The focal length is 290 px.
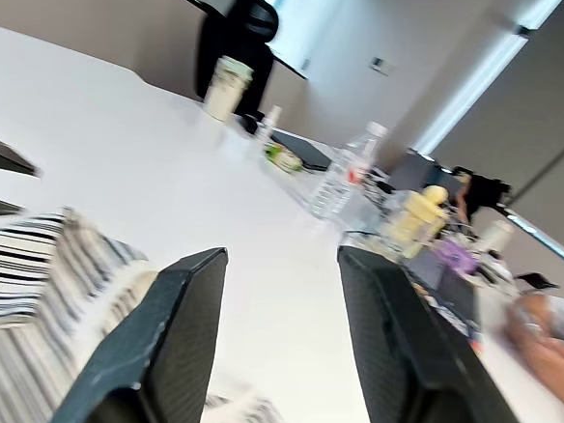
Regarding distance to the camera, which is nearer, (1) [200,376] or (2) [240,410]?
(1) [200,376]

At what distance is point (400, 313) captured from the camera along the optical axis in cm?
6.0

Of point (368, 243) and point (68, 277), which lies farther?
point (368, 243)

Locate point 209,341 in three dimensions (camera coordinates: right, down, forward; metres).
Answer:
(-0.020, 0.036, 0.080)

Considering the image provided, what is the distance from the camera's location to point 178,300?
64mm

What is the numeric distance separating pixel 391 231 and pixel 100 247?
1.684 ft

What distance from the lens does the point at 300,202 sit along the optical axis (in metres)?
0.662

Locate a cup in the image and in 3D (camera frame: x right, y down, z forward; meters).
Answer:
(225, 85), at (-0.147, -0.328, 0.803)

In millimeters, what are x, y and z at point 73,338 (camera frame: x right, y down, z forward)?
(-144, 88, 199)

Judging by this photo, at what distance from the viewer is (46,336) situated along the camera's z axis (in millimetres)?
191

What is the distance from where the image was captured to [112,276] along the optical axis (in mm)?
254

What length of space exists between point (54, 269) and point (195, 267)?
0.734 ft

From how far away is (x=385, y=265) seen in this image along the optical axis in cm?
7.5

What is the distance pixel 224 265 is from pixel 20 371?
0.172 metres

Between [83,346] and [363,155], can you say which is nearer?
[83,346]

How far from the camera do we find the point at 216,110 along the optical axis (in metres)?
0.832

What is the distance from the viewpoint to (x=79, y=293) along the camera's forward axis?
0.227m

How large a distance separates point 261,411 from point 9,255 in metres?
0.228
